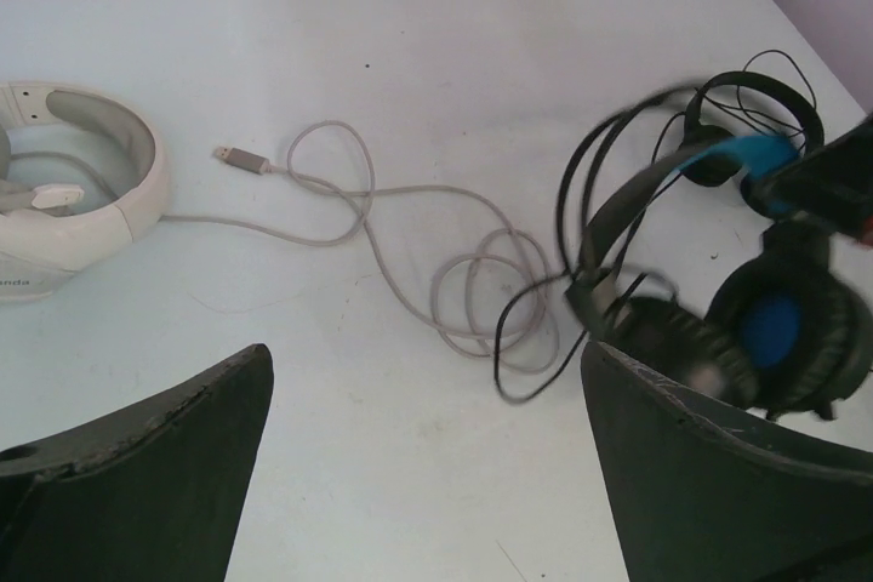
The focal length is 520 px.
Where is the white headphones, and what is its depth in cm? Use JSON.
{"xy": [1, 249], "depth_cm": 34.4}
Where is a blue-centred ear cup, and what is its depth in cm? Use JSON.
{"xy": [783, 303], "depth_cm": 33.7}
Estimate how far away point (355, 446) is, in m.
0.401
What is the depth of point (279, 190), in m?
0.488
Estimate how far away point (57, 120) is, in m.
0.461
